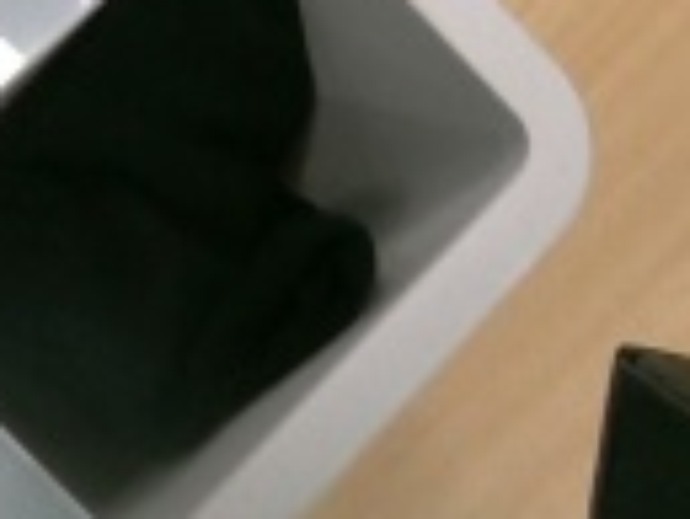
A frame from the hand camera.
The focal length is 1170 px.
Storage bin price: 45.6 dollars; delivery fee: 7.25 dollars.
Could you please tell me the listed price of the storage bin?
45.6 dollars
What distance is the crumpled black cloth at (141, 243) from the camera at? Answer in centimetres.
16.5 centimetres.
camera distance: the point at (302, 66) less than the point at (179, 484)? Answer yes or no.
No.
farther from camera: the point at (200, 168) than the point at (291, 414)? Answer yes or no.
Yes.
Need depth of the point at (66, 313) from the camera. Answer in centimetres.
16.3 centimetres.
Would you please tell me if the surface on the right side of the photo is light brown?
Yes, the surface there is light brown.
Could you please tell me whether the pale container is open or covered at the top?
It is open at the top.
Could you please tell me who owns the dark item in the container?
The photo can't show that.
